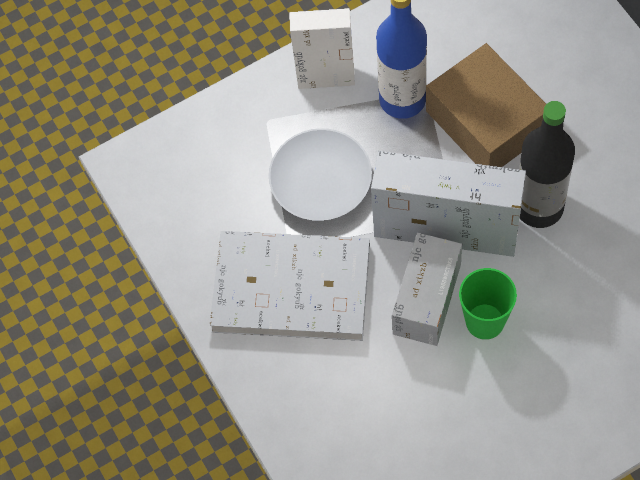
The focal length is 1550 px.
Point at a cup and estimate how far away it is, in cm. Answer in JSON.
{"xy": [487, 301], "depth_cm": 232.3}
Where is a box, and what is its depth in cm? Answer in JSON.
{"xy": [322, 48], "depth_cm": 240.1}
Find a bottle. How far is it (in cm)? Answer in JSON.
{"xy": [546, 169], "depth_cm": 221.1}
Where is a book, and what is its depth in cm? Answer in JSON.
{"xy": [290, 285], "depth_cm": 233.6}
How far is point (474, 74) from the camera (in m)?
2.41
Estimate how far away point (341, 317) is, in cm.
231.0
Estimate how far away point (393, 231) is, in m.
2.36
